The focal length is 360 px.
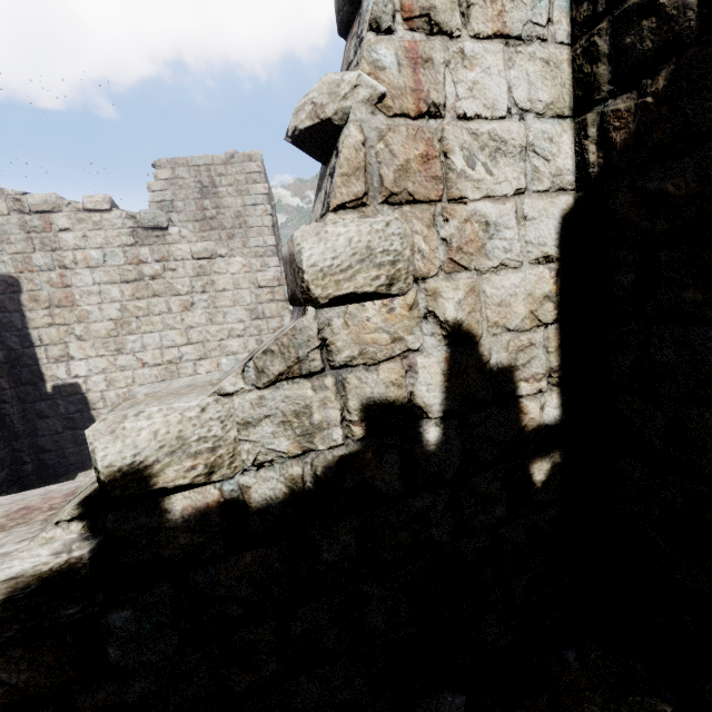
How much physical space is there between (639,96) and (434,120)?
1.19 metres

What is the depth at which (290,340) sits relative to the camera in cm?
205

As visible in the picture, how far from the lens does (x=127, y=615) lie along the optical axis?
193 centimetres

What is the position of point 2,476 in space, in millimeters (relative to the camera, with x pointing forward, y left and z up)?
(8711, 8643, -2954)

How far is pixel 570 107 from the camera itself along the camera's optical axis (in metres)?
2.48

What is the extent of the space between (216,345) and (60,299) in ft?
13.1

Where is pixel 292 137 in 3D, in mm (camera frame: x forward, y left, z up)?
(2355, 423, 1446)

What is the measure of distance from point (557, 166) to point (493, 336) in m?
1.28

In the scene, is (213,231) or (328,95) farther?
(213,231)

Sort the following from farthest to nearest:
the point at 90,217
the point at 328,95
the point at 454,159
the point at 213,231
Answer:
1. the point at 213,231
2. the point at 90,217
3. the point at 454,159
4. the point at 328,95

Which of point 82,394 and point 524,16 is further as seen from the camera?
point 82,394

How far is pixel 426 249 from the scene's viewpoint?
226 centimetres

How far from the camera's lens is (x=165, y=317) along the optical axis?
1009 centimetres

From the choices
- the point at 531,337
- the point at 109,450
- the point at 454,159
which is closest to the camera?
the point at 109,450

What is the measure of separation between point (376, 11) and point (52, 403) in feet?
38.1

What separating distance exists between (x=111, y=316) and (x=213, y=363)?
2874 mm

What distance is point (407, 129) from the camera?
2141mm

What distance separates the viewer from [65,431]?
9.70 meters

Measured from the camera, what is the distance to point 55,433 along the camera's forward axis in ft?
31.6

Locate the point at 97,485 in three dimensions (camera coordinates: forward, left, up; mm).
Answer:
(1880, 1366, -684)

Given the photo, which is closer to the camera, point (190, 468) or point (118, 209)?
point (190, 468)

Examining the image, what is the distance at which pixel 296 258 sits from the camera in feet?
6.70

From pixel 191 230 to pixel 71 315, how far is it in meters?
6.54
